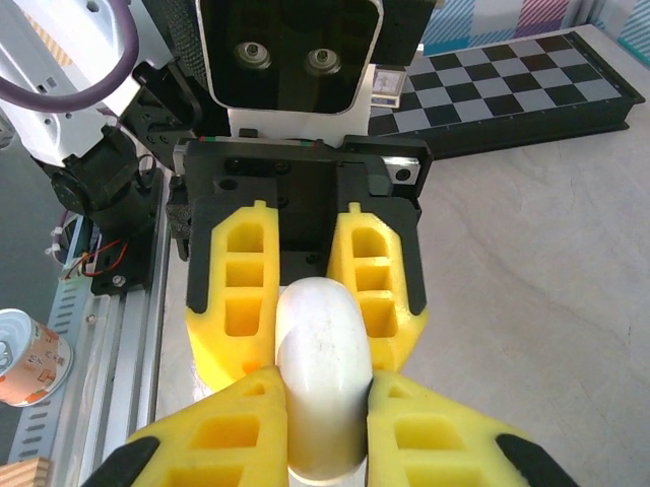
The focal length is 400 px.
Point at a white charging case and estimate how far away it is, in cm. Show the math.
Location: (320, 374)
Edge pixels: (285, 385), (372, 374)
Size in pixels = √((372 - 285)² + (385 - 374)²) = 88 px
True size ≈ 1.8 cm
Distance = focal length × true size / size in pixels = 400 × 1.8 / 88 = 8.2 cm
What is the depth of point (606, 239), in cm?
42.4
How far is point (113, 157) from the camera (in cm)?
41.6
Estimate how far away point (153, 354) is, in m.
0.408
